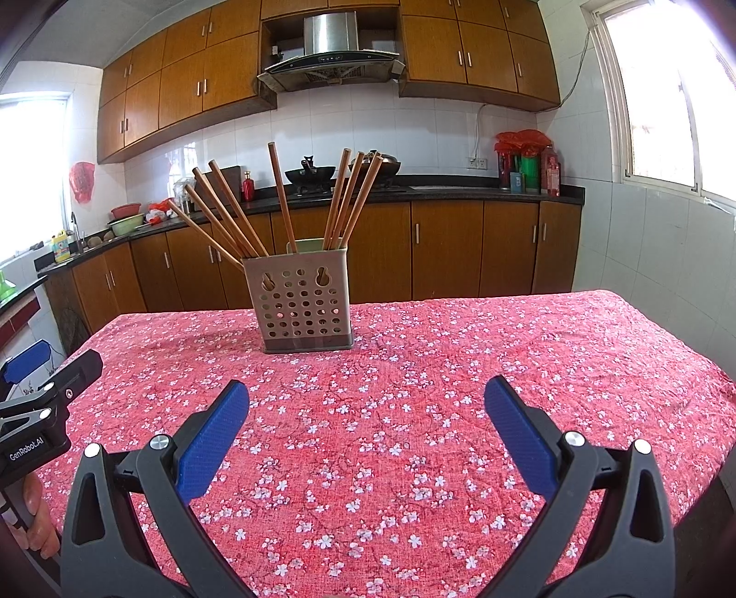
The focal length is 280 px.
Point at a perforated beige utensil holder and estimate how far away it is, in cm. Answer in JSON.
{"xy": [300, 296], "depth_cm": 35.0}
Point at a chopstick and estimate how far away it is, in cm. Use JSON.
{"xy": [338, 187], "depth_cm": 26.9}
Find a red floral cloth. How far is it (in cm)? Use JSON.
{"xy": [366, 474], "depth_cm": 20.6}
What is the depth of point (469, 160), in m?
1.815
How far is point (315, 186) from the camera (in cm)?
159.6
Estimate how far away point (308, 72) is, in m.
1.294
